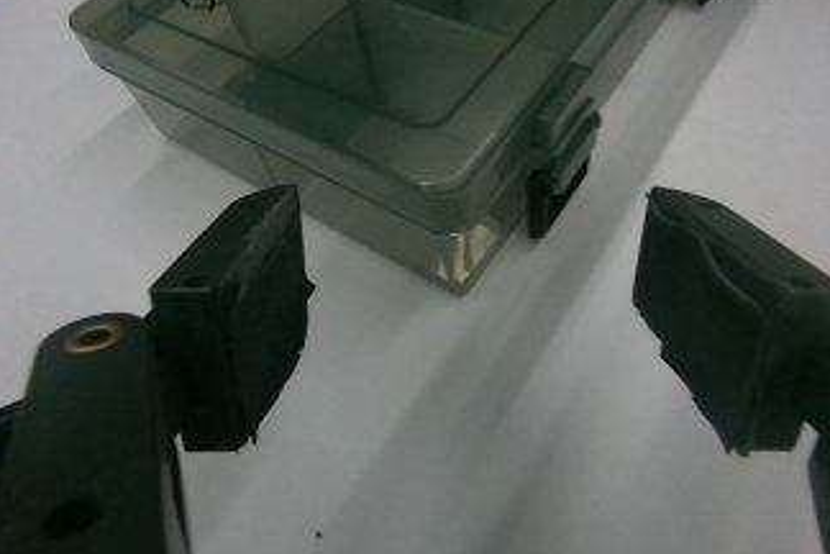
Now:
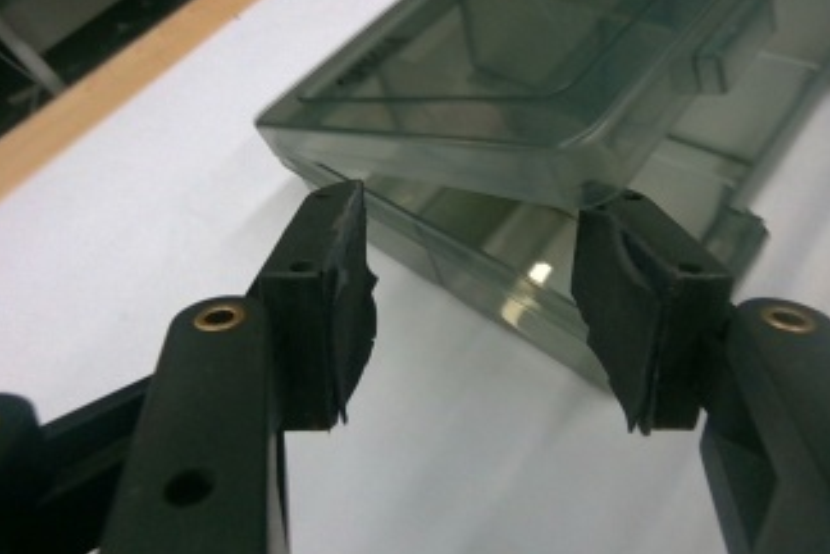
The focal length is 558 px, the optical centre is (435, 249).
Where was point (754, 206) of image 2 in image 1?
[601, 109]
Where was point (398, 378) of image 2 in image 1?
hidden
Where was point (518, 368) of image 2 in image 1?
[353, 272]
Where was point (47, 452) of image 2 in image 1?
on the gripper
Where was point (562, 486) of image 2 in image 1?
[388, 383]
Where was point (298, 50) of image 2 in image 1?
out of view
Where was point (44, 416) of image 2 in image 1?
out of view
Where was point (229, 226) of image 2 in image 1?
[54, 147]
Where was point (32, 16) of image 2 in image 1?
out of view
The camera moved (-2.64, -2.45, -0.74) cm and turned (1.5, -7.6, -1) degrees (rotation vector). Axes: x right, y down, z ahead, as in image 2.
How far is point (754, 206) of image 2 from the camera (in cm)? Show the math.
In image 1: (601, 109)
Lens distortion: small
Corrected for the turn = (601, 109) rotated by (-1.5, 7.6, 1) degrees = (686, 121)
Disparity in y = 121 - 206 = -85 px
Pixels from centre = 121 - 249 = -128 px
Depth = (focal length · move down - pixels from centre · move ahead) / disparity = (558 · (-2.45) - (-128) · (-0.74)) / (-85) = (-1367.1 - 94.72) / (-85) = -1461.82 / (-85) = 17.2 cm
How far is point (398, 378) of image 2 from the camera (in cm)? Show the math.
In image 1: hidden, so can't triangulate
Depth by eye ≈ 16.9 cm
